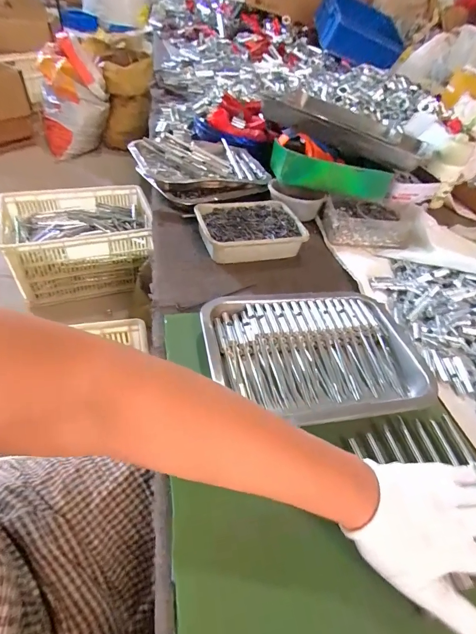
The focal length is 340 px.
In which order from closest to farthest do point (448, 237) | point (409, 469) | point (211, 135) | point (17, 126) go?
1. point (409, 469)
2. point (448, 237)
3. point (211, 135)
4. point (17, 126)

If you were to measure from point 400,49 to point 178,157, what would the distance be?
5.135 feet

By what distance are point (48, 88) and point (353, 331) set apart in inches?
80.73

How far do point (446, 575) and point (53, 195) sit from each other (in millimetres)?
1333

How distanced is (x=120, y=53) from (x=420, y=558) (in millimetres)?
1885

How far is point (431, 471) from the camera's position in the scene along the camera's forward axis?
31.9cm

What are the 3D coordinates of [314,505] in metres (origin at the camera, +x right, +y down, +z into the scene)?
(0.058, 0.143, 0.259)

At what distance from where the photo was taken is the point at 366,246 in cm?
64.1

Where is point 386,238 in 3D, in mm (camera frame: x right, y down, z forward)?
(274, -146, 636)

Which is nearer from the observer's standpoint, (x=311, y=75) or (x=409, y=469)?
(x=409, y=469)

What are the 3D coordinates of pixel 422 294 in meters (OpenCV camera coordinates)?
(0.286, -0.035, 0.531)

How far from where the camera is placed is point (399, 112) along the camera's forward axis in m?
0.858

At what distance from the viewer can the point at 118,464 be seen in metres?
0.429

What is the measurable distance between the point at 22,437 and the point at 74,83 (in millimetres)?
1907

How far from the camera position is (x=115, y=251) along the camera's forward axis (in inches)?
43.98

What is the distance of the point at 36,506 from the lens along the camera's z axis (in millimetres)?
390

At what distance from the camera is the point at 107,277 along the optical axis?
117.7 cm

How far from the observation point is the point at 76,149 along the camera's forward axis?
177.0 cm

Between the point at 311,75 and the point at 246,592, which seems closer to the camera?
the point at 246,592

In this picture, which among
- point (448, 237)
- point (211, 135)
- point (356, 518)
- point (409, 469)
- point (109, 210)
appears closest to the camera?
point (356, 518)

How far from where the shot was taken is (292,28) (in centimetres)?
167.6

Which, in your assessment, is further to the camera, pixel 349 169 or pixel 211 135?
pixel 211 135

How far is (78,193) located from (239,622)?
1.279m
